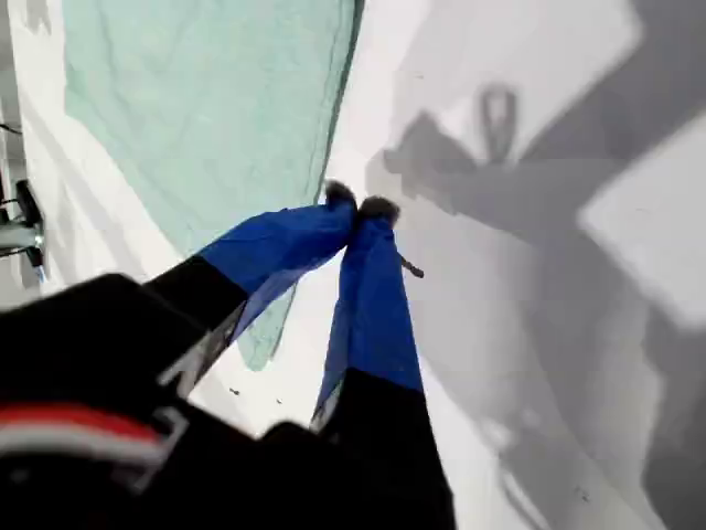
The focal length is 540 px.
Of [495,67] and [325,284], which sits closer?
[495,67]

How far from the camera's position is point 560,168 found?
140mm

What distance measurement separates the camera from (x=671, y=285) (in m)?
0.127

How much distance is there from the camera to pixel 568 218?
0.141 meters

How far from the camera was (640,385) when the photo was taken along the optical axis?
137 mm

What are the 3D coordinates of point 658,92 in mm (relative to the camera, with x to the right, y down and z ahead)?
(67, -37, 118)

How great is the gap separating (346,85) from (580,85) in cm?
8.5

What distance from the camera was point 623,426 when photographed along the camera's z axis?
0.142m

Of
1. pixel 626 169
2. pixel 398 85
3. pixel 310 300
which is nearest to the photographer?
pixel 626 169

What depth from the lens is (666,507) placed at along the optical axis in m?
0.137

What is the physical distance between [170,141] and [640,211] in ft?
0.840

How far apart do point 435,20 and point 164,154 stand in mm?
211

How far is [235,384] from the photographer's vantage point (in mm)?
332

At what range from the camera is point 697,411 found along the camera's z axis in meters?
0.127

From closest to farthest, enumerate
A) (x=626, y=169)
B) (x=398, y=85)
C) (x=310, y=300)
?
(x=626, y=169), (x=398, y=85), (x=310, y=300)

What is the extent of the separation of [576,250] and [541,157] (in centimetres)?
2.6

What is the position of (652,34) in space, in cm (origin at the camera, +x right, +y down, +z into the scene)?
(6.5, -4.9, 11.7)

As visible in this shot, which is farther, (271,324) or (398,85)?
(271,324)

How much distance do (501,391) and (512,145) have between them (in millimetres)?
75

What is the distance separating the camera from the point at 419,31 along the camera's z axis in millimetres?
164

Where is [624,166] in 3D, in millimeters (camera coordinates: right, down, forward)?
(65, -23, 128)

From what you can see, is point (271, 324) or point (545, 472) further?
point (271, 324)

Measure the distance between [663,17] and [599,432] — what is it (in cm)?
10.3
